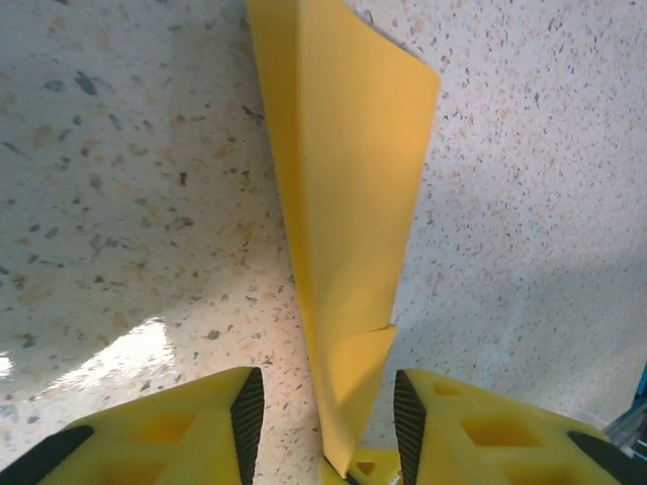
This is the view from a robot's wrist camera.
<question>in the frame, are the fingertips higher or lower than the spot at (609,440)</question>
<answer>In the frame, the fingertips appear higher than the spot at (609,440).</answer>
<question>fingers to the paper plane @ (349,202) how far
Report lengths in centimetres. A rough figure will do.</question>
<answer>6 centimetres in a straight line.</answer>
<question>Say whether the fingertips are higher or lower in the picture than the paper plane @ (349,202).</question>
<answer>The fingertips are lower in the picture.</answer>
